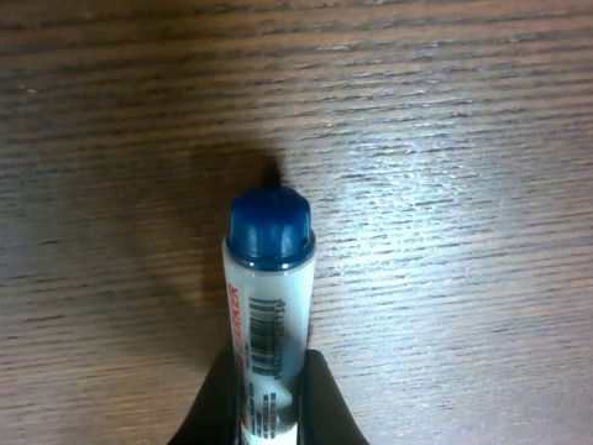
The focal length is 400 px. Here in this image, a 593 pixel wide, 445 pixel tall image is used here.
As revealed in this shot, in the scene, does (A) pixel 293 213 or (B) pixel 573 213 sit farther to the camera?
(B) pixel 573 213

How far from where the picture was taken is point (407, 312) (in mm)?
96

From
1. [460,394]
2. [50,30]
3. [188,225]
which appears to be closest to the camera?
[50,30]

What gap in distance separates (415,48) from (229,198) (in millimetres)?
39

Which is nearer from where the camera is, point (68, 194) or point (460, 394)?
point (68, 194)

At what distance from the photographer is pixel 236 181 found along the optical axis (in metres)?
0.070

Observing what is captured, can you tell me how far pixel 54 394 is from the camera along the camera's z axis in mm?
94

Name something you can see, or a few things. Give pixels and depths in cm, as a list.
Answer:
- marker (268,303): 6.7 cm

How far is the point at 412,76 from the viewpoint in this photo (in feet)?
0.212

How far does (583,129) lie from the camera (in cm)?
7.6

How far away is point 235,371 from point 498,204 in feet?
0.204

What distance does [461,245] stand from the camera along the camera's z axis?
0.087 meters

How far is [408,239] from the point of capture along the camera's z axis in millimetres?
84

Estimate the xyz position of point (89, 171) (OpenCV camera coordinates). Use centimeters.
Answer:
(-3.4, -0.9, 6.4)

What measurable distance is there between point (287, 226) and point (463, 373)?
0.084 meters

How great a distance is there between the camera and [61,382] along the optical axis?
0.301 feet

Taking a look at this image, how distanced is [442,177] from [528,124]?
0.055 ft

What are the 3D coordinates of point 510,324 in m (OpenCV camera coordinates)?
(0.054, 0.026, 0.105)
